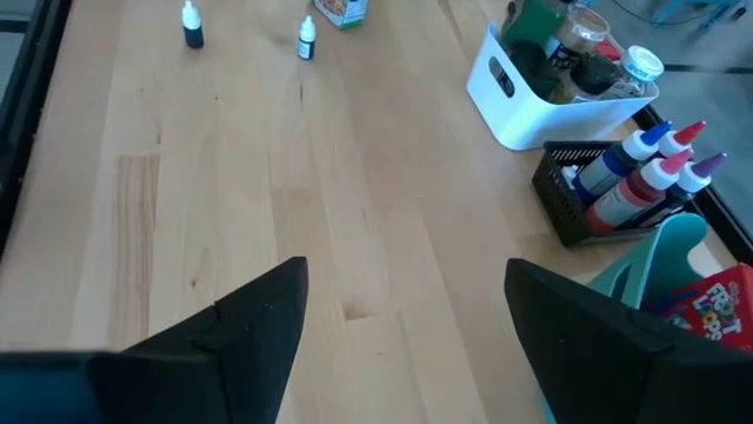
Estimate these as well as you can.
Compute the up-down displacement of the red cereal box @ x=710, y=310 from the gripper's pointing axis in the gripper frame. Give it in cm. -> down: 11.1 cm
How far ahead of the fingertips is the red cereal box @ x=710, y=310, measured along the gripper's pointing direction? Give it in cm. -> 13.8 cm
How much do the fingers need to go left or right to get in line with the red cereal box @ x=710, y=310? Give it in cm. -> right: 23.5 cm
